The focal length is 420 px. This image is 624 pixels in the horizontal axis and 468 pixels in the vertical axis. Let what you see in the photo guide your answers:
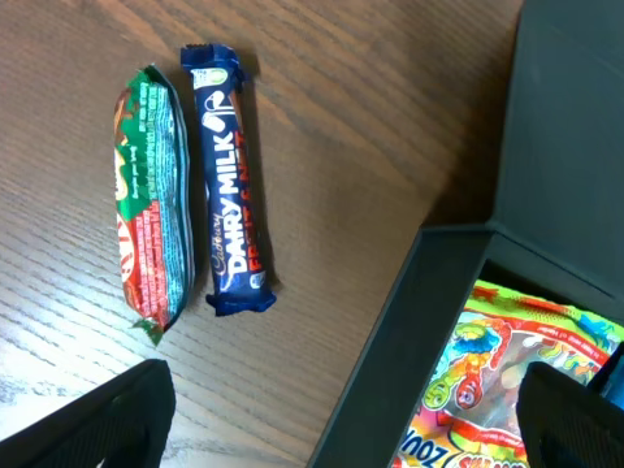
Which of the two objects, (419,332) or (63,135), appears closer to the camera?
(419,332)

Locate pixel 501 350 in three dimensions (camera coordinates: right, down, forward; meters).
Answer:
(0.113, 0.069, 0.243)

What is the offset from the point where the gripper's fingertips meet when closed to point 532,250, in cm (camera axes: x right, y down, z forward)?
(9.7, -2.6, 9.5)

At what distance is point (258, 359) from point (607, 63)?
1.013ft

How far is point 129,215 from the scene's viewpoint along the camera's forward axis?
21.4cm

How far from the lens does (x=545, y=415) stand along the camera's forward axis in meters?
0.08

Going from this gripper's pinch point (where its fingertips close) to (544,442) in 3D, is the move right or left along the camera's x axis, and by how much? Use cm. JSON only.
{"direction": "right", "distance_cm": 4.1}

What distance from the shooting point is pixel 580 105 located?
0.814ft

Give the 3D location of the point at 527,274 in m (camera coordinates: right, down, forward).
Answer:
(0.121, 0.023, 0.229)

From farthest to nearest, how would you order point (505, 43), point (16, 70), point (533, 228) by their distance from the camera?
point (505, 43) → point (16, 70) → point (533, 228)

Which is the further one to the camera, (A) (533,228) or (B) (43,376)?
(B) (43,376)

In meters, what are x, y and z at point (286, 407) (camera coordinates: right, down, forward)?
(-0.015, 0.105, 0.257)

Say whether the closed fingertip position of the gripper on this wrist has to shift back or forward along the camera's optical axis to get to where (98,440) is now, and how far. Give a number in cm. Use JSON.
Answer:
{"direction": "back", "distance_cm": 2.3}

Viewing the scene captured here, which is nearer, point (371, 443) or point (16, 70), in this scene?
point (371, 443)

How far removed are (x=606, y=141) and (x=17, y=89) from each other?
1.106ft

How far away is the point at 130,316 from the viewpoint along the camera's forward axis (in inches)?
9.62

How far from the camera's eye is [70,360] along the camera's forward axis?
240 mm

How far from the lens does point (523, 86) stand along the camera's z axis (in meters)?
0.23

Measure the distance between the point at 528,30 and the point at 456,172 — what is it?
0.341 feet

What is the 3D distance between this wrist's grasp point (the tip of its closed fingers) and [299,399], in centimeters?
17.7

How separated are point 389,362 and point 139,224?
146 mm

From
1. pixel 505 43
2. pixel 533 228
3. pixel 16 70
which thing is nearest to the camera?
pixel 533 228

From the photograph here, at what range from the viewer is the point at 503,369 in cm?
24.6

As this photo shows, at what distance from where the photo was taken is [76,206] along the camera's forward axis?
24.0 centimetres

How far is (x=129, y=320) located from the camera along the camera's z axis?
24.4cm

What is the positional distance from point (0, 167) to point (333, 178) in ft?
0.59

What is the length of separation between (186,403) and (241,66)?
0.630 ft
